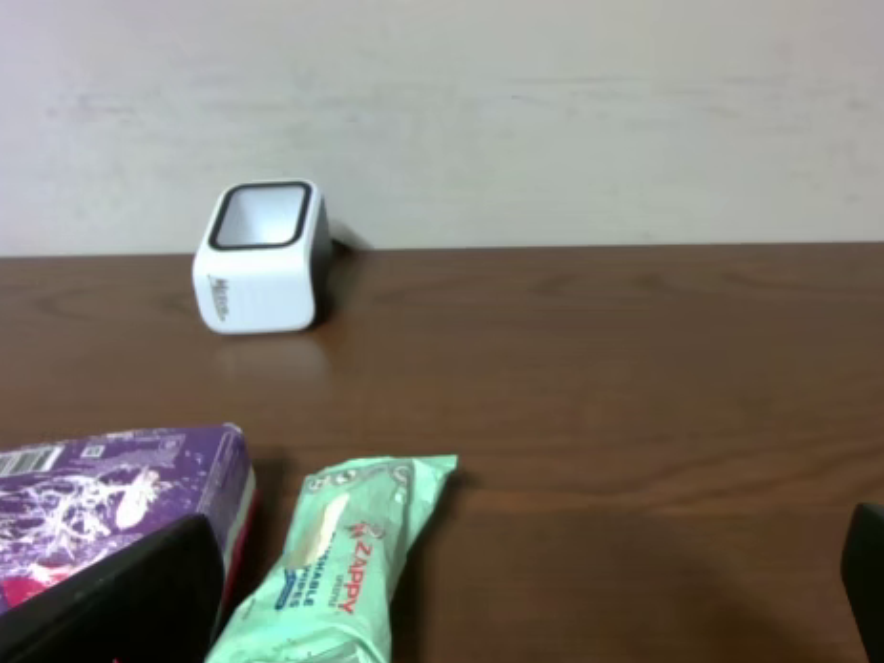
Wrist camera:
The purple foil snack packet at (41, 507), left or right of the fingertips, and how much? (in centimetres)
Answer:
left by 19.5 centimetres
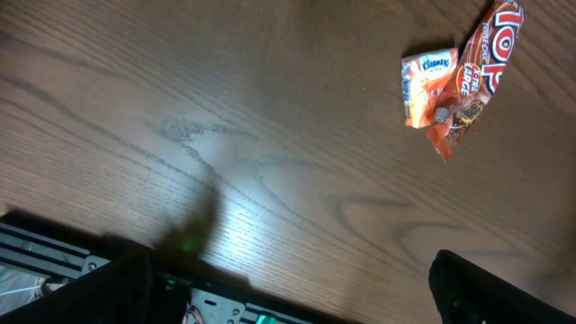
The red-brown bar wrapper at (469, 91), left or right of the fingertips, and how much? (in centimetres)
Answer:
right by 18.3 centimetres
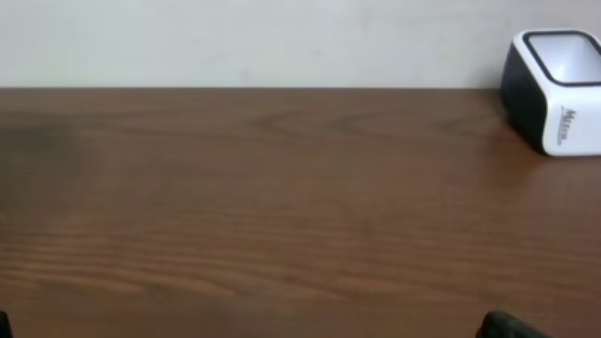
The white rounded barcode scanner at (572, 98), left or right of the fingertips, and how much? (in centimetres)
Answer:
right by 28.9 centimetres
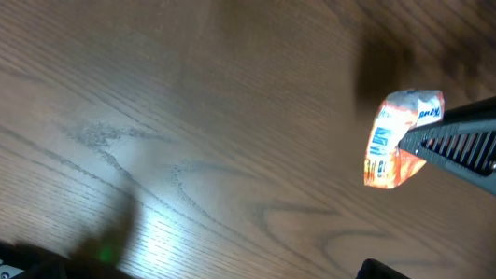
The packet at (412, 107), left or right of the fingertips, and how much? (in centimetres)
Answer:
right by 15.0 centimetres
